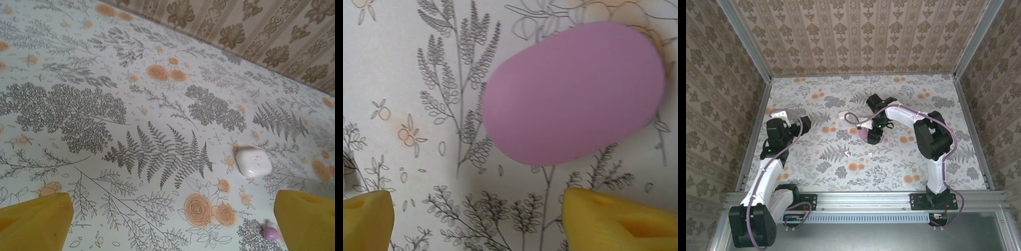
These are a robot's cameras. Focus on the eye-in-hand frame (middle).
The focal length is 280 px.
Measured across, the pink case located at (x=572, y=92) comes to 4.4 cm.
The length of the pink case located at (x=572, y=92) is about 6.7 cm.
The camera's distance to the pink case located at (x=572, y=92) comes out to 9.9 cm.
